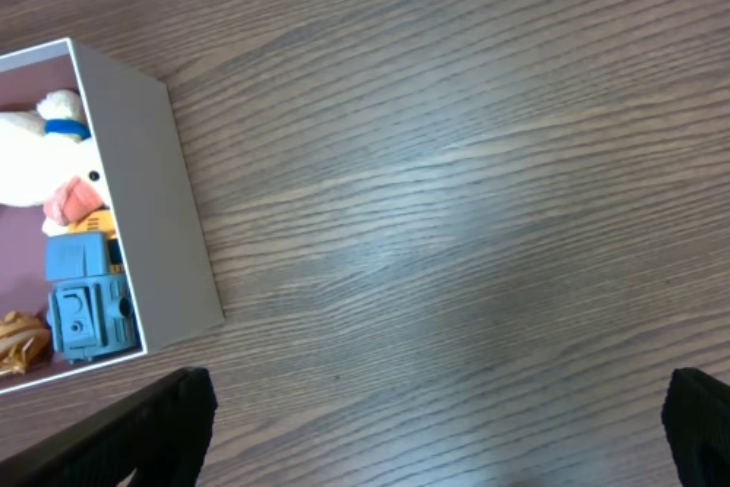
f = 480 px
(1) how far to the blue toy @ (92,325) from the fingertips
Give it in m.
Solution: about 0.292 m
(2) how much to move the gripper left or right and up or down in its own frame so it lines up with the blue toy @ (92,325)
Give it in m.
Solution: 0.213 m to the left, 0.110 m down
